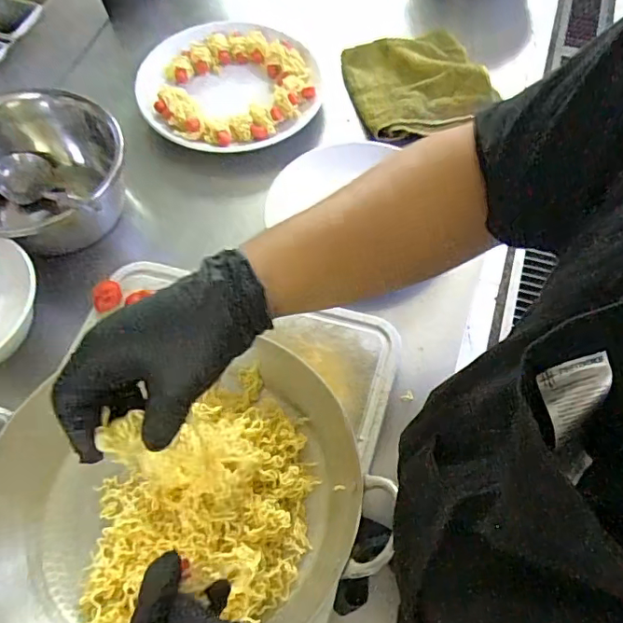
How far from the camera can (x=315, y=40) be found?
3.483 feet

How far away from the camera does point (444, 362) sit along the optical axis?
0.622 metres

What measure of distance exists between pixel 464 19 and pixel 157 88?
0.609 metres

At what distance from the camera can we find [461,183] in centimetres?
37.5

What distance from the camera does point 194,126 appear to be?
78.5 cm

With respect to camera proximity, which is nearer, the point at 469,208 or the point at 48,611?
the point at 469,208

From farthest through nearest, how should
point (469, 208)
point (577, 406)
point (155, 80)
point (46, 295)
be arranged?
point (155, 80)
point (46, 295)
point (469, 208)
point (577, 406)

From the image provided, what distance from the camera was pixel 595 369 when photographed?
0.687ft

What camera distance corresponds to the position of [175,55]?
86.2 cm

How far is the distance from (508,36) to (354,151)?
571mm

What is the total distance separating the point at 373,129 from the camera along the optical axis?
2.564ft

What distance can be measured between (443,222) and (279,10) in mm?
857

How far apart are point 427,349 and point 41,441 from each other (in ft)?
1.363

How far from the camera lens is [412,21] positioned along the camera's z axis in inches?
41.49

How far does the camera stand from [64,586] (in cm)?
47.4

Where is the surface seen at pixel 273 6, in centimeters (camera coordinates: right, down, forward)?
(-5.6, -55.6, 107.0)

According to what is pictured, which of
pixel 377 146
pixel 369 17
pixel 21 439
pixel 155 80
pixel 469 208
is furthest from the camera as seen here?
pixel 369 17

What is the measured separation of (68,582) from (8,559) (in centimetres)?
5.2

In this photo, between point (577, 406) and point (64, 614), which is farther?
point (64, 614)

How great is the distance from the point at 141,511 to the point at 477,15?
3.449 feet

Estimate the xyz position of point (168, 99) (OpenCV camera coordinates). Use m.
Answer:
(-0.187, -0.285, 0.802)

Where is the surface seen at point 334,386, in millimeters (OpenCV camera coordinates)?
(28, 84, 558)

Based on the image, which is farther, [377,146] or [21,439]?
[377,146]
